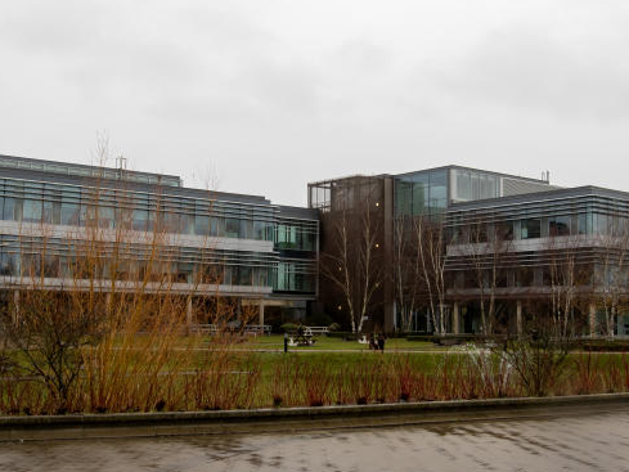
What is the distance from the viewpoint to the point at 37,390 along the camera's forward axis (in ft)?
42.6

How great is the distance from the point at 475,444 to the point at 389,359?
14662mm

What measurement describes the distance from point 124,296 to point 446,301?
55192 mm

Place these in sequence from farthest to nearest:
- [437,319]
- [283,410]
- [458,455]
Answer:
[437,319], [283,410], [458,455]

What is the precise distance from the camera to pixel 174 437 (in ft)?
40.1

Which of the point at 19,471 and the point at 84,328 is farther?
the point at 84,328

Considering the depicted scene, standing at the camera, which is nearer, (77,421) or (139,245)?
(77,421)

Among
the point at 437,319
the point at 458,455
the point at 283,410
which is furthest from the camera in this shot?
the point at 437,319

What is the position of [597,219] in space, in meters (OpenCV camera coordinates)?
(20.46, -1.22, 63.99)

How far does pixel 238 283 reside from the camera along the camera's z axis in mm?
65646

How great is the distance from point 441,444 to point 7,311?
22.8 feet

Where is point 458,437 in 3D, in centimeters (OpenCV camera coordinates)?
(213, 303, 1294)

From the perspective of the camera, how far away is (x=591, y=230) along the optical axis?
6345cm

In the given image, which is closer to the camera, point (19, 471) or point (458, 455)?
point (19, 471)

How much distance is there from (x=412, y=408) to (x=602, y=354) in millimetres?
18062

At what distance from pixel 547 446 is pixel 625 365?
9.68 meters

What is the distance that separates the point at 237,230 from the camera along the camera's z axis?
215 feet

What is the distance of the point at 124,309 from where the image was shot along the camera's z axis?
43.7 ft

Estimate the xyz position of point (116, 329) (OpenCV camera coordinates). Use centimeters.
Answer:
(-315, 150, 1306)

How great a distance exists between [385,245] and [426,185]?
769 centimetres

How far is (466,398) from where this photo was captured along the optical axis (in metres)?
16.5

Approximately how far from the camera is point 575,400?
16.9m

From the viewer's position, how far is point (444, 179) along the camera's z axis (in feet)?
250
